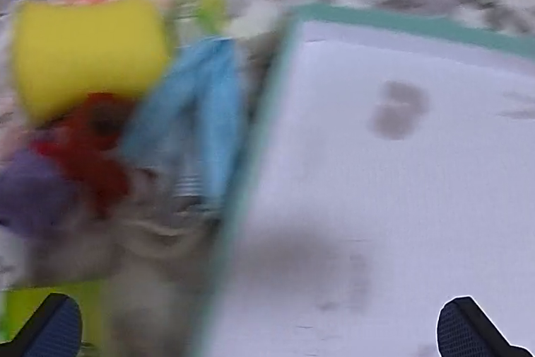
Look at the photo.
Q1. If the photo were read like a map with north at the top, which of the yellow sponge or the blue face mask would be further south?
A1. The blue face mask

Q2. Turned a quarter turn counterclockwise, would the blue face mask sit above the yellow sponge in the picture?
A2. Yes

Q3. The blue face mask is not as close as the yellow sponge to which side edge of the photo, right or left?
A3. Left

